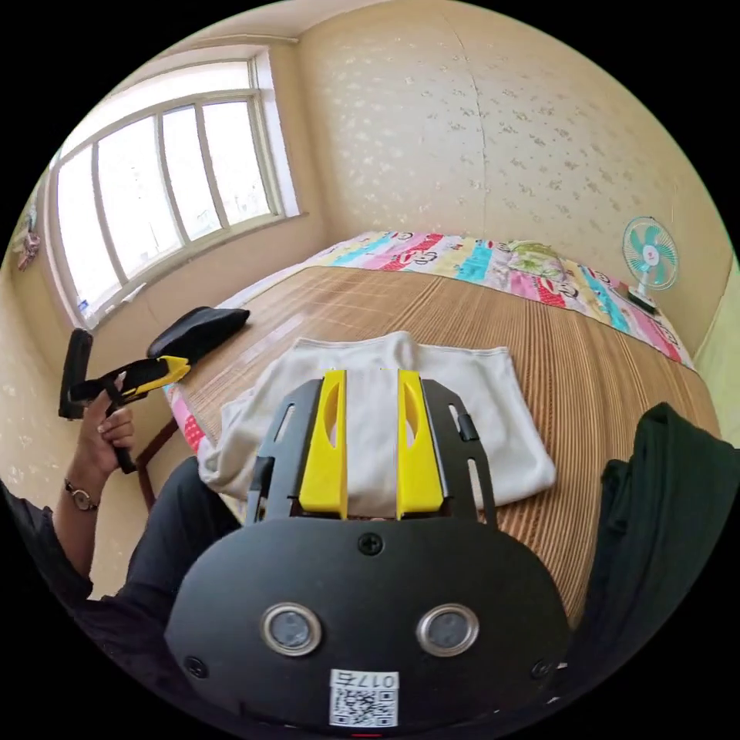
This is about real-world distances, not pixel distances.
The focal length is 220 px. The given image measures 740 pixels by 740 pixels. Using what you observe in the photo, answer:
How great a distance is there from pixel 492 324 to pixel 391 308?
0.27 metres

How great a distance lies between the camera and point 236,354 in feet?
1.78

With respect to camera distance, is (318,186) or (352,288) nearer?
(352,288)

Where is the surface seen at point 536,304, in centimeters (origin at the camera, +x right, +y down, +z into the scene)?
(52.8, -22.2, 52.2)

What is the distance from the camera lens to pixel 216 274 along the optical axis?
1058 millimetres

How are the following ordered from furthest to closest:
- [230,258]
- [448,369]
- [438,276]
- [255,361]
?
[230,258], [438,276], [255,361], [448,369]

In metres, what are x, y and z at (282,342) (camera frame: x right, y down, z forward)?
(-0.217, -0.091, 0.540)

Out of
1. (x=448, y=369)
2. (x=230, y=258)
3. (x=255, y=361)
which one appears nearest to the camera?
(x=448, y=369)

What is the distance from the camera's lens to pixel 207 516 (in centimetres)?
29.3

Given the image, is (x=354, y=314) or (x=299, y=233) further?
(x=299, y=233)

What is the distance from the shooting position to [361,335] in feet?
1.65

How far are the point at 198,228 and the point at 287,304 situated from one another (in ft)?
3.73

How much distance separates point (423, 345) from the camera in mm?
427

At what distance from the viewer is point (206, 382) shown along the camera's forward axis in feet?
1.57

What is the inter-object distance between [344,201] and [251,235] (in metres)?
0.78

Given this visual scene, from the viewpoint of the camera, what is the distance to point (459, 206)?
3.300 ft

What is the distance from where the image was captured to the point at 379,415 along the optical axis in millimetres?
314

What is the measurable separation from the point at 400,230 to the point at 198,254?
134.0 centimetres

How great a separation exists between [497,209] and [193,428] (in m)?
1.64

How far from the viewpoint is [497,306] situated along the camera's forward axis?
53.0 cm

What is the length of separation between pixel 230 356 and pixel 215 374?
70 millimetres

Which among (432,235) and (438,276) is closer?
(438,276)

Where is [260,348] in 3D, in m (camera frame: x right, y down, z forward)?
(-0.284, -0.079, 0.543)
